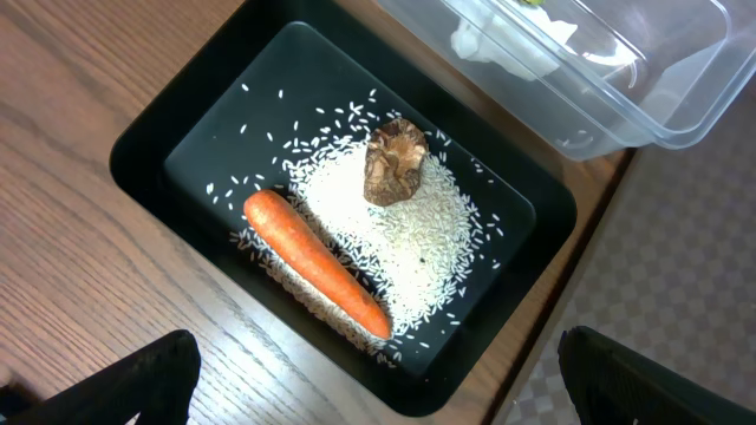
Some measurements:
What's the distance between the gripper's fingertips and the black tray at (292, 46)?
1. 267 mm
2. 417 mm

1.

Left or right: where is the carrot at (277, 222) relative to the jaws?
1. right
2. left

2.

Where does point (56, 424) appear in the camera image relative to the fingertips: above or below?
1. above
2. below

2.

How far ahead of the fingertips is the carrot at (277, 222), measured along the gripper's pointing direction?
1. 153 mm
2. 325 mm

1.

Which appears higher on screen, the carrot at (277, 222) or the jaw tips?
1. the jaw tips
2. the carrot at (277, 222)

2.

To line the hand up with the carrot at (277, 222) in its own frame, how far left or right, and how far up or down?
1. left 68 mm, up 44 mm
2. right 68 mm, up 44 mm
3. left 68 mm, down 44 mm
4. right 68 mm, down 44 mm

3.

